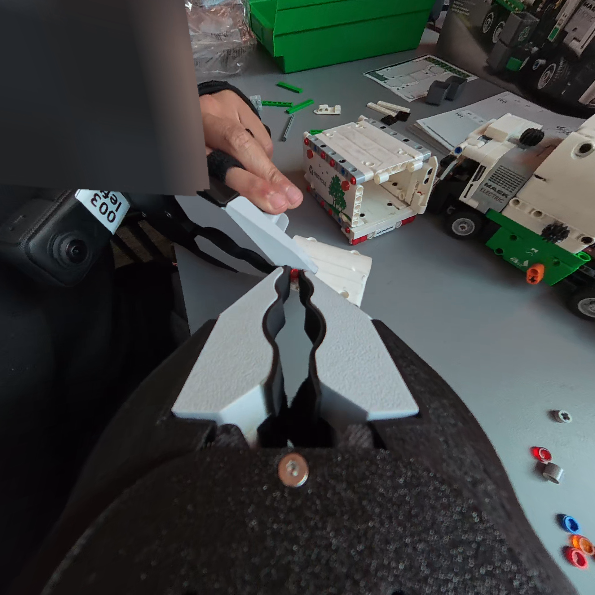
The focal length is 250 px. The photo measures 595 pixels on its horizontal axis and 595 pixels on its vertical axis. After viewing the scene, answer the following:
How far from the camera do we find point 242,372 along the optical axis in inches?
2.92

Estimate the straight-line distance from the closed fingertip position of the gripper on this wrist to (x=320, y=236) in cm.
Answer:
10.8

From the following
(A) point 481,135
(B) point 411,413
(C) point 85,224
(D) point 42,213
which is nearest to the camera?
(B) point 411,413

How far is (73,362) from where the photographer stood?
206 millimetres

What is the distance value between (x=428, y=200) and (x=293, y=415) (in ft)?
0.69

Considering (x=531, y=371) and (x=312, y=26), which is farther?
(x=312, y=26)

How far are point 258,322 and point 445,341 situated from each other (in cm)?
16.2

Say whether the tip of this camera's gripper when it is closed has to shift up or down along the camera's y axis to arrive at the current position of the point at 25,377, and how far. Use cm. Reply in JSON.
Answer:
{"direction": "down", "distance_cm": 6.9}

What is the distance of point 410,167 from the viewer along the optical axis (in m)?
0.20

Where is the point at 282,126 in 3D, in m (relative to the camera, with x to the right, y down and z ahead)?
(-0.021, -0.240, 0.351)

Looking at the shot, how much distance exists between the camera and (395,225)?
9.54 inches

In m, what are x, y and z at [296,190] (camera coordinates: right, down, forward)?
(-0.001, -0.074, 0.171)

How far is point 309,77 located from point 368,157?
1.121 ft

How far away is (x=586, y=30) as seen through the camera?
0.29 metres

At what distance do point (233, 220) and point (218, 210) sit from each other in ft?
0.04

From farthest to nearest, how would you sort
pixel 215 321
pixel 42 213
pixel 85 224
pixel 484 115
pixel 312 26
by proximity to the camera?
pixel 312 26 → pixel 484 115 → pixel 85 224 → pixel 42 213 → pixel 215 321

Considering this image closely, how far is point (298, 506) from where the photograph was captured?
45mm

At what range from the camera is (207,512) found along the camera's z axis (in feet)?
0.14

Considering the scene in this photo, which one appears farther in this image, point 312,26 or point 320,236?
point 312,26

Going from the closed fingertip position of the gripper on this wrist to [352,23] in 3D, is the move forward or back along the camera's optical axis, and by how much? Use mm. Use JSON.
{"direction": "forward", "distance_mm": 250}

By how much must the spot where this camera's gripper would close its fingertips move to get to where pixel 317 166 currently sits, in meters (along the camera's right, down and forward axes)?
(0.020, -0.110, 0.087)

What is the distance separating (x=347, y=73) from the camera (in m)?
0.43

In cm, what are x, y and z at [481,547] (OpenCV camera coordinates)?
(3.0, 4.0, 4.0)

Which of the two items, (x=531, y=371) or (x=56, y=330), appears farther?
(x=56, y=330)

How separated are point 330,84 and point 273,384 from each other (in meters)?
0.51

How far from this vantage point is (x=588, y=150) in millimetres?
150

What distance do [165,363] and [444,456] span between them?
0.258ft
